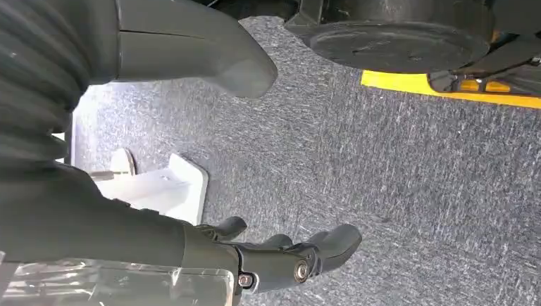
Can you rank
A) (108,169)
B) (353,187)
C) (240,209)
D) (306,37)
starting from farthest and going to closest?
(108,169) > (240,209) > (353,187) > (306,37)

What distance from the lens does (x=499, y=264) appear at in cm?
64.8

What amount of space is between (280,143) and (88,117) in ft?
8.290

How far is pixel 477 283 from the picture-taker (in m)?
0.680

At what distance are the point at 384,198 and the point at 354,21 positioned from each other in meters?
0.744

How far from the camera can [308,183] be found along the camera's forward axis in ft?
3.365

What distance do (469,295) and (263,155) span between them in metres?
0.771

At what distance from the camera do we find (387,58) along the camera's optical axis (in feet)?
0.674

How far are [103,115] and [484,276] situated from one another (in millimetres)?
2766

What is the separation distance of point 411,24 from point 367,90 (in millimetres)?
743

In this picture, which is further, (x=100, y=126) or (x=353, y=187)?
(x=100, y=126)

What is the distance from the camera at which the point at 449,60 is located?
7.69 inches

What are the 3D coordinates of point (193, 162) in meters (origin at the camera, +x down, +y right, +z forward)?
(0.048, -0.391, 1.561)

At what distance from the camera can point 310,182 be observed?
1.022 meters

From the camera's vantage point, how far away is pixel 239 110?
1286 mm

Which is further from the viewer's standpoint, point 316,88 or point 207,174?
point 207,174

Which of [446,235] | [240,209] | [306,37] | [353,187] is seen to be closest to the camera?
[306,37]

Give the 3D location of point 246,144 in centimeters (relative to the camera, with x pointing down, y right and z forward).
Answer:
(-3.4, -9.6, 125.4)

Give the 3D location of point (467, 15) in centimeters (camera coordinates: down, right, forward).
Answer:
(-7.2, 10.3, 15.7)

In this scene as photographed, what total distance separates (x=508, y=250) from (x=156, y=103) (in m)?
1.793

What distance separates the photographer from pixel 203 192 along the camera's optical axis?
146.3 cm

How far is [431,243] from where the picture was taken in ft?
2.455
